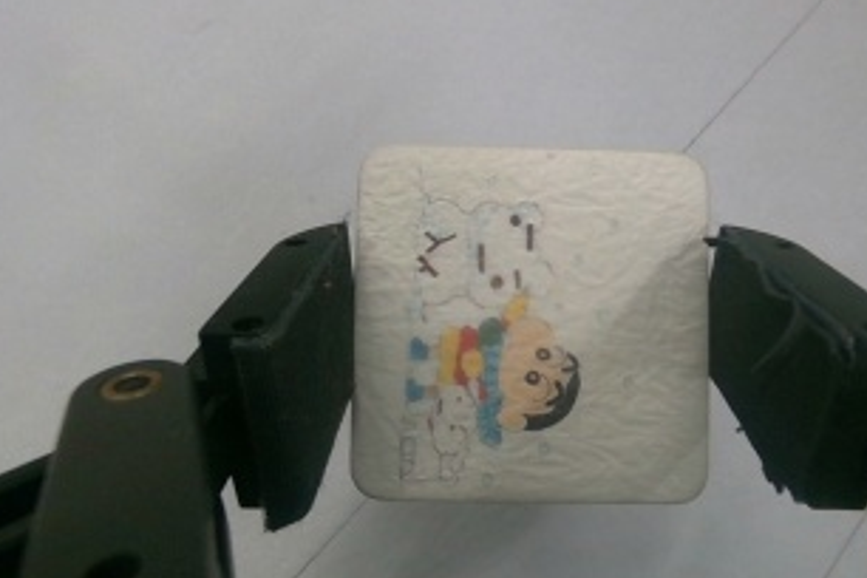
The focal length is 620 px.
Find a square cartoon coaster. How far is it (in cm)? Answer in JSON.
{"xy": [528, 400], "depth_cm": 10.1}
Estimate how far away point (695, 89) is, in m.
0.183
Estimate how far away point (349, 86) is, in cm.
18.3
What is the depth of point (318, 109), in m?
0.180
